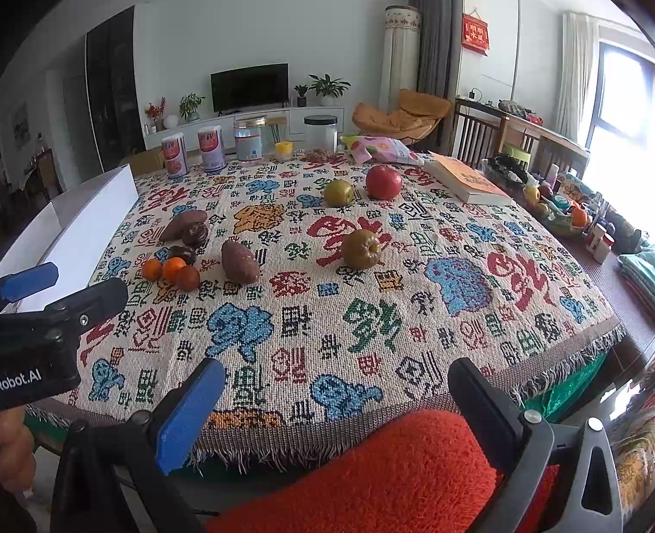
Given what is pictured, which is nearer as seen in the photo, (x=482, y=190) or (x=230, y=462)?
(x=230, y=462)

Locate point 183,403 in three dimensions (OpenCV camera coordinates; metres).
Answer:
(-0.049, 0.045, 0.071)

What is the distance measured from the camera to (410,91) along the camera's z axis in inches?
83.04

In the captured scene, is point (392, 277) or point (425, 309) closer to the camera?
point (425, 309)

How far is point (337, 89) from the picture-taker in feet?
8.157

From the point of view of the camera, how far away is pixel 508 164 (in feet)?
2.562

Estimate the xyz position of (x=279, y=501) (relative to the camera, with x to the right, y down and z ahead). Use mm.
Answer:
(-33, 152, 120)

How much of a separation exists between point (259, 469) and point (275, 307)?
169 millimetres

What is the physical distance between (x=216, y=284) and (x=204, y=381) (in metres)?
0.240

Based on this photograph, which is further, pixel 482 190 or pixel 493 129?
pixel 493 129

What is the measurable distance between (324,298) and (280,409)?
132 millimetres

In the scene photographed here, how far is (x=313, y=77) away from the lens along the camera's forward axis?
2.397m

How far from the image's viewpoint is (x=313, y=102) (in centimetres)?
259.2

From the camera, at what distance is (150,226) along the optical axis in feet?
1.406

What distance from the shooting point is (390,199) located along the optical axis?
1.571ft

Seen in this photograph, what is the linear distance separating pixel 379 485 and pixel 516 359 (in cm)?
20.4

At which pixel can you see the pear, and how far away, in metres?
(362, 249), 0.306 metres

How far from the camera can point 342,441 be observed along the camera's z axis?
177 millimetres

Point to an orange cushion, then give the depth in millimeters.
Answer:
[374,478], 123 millimeters
